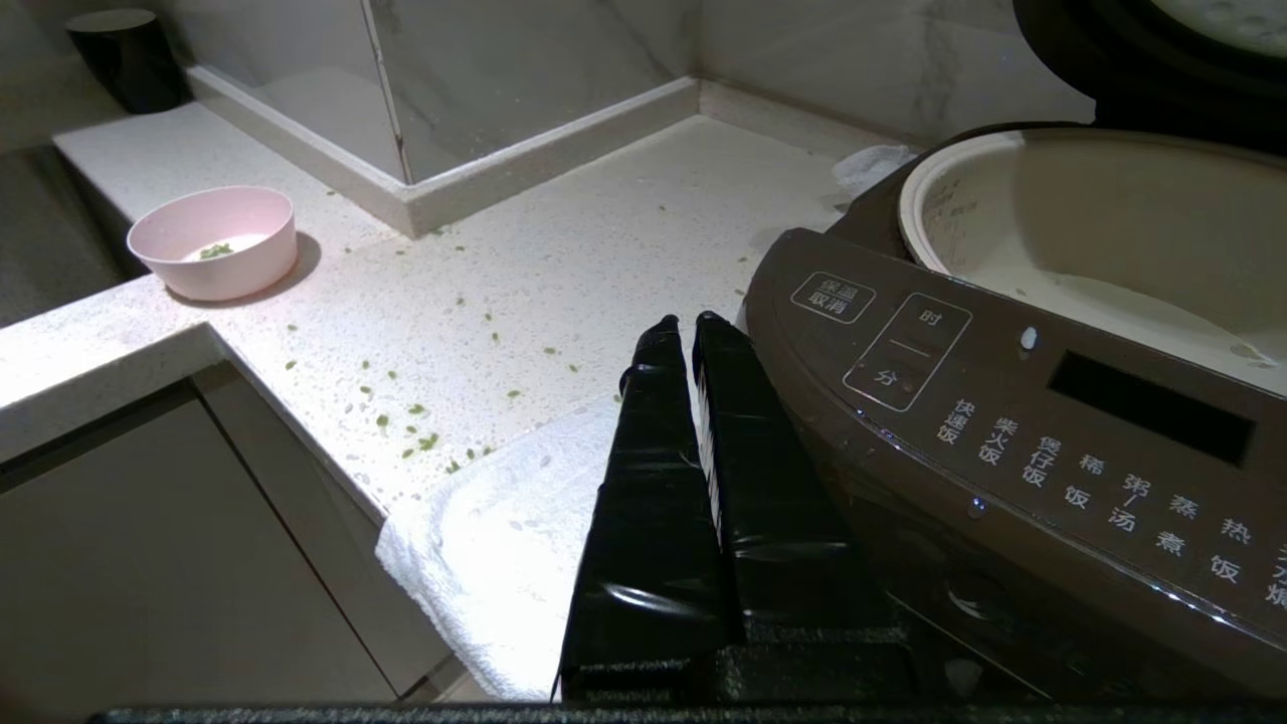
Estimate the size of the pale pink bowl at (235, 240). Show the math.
Physical size: about 11.9 cm
Opposite edges: (141, 260), (295, 229)
Apparent size = sqrt((295 - 141)^2 + (260 - 229)^2) = 157 px
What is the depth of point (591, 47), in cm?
65.0
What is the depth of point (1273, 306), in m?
0.330
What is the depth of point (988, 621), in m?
0.153
